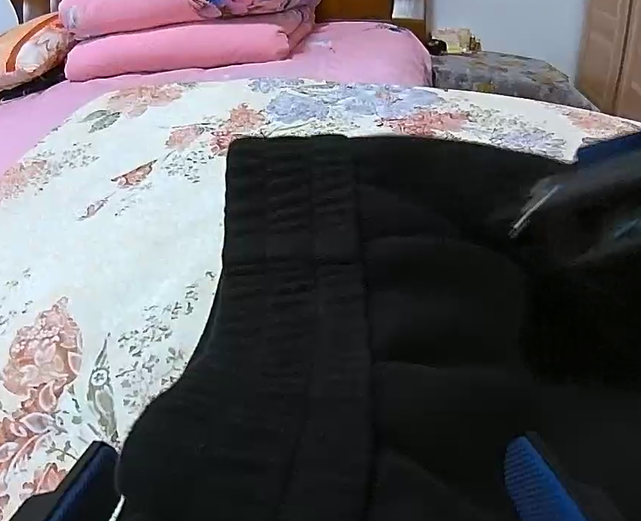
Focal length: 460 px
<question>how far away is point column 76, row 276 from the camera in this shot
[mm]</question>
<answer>265</answer>
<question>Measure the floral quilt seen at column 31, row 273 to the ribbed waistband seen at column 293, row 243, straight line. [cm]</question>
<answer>22.4</answer>
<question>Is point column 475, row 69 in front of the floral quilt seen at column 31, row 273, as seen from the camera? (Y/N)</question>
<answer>N</answer>
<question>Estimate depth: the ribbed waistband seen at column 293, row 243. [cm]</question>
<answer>15.1</answer>
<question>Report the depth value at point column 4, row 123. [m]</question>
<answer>0.958</answer>
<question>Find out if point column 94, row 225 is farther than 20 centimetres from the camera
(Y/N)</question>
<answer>Y</answer>
